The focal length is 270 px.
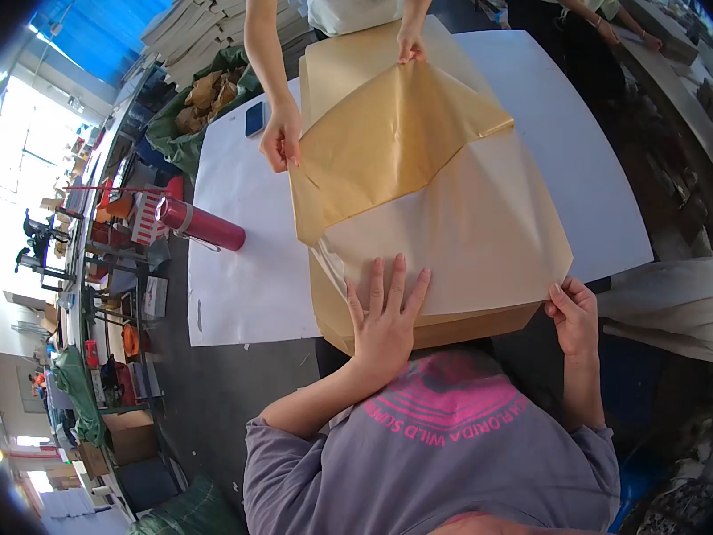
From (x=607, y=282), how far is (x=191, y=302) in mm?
1558

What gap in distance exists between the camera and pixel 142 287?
182.9cm

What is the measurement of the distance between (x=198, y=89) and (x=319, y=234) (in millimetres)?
1401

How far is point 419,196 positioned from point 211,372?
1738mm

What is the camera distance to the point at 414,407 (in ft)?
0.901

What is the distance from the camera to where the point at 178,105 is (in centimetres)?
114.0

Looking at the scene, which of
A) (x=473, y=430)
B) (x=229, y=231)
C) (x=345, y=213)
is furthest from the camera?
(x=229, y=231)

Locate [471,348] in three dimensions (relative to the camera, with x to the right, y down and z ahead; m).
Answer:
(0.234, 0.166, 0.507)

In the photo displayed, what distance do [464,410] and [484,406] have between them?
24mm

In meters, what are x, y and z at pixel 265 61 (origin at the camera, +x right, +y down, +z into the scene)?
(-0.161, -0.347, 0.349)

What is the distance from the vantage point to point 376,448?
22.9 centimetres

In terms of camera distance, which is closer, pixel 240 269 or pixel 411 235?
pixel 411 235

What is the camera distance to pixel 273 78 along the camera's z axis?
13.77 inches

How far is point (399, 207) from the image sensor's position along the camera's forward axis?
15.67 inches

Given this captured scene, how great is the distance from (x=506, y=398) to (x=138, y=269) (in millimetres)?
2657

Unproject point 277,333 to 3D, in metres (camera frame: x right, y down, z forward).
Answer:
(-0.179, 0.147, 0.587)

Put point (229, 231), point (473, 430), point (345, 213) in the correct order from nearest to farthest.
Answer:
point (473, 430), point (345, 213), point (229, 231)

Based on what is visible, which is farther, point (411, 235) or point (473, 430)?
point (411, 235)

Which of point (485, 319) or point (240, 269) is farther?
point (240, 269)

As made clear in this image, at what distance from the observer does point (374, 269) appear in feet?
1.162

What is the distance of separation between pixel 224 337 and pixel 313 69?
0.761 metres

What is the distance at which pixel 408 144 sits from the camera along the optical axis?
1.322 ft

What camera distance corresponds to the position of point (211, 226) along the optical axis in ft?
1.878
